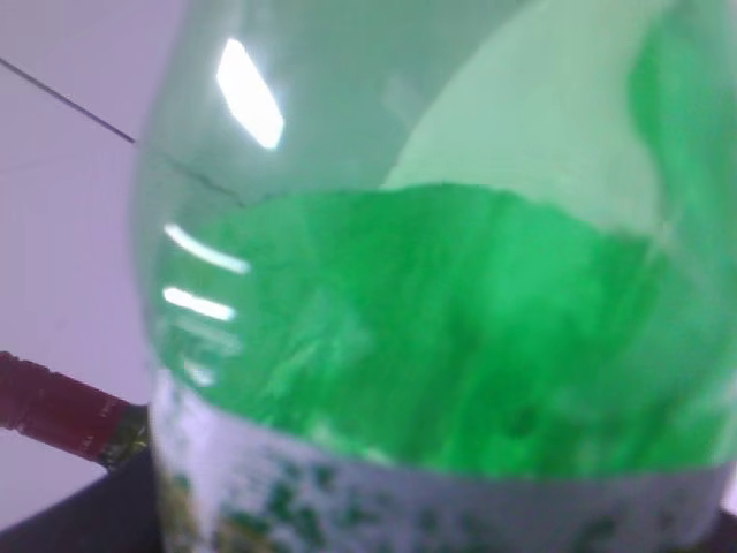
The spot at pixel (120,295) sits 39.1 cm from the camera.
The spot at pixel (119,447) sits 24.3 cm from the camera.
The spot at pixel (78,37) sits 34.2 cm from the camera.
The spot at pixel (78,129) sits 35.7 cm from the camera.
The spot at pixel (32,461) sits 42.1 cm from the camera.
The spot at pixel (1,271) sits 37.5 cm from the camera.
